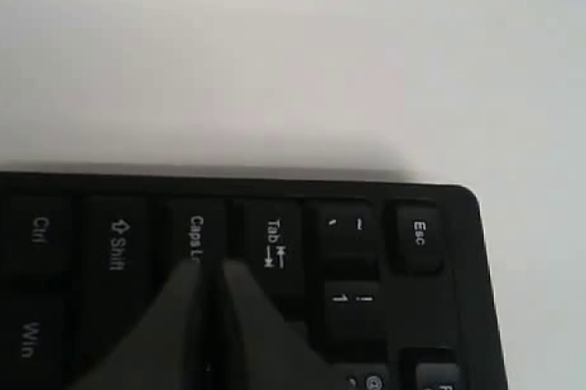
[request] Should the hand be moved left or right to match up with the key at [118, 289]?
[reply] left
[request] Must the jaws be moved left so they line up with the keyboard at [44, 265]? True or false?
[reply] true
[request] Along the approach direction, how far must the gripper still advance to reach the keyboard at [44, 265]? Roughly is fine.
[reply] 3cm
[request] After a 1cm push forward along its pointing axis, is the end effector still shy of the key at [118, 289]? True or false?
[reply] true
